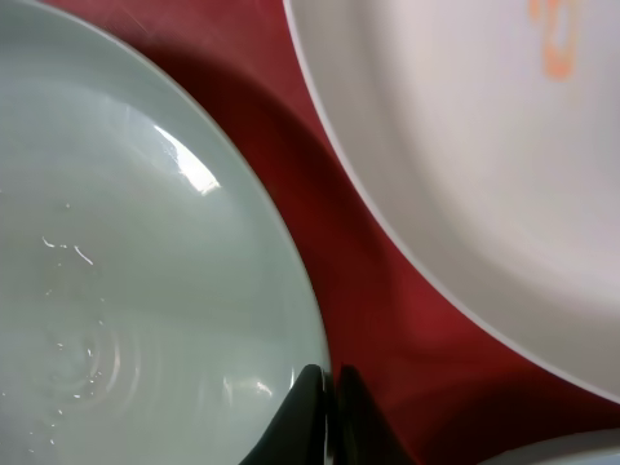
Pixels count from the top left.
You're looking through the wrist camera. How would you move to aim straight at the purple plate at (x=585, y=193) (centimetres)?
I can't find the purple plate in this picture.
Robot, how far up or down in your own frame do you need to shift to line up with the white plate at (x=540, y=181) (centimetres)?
It's 4.3 cm up.
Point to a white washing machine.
The camera can't see the white washing machine from here.
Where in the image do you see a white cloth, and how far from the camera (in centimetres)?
This photo doesn't show any white cloth.
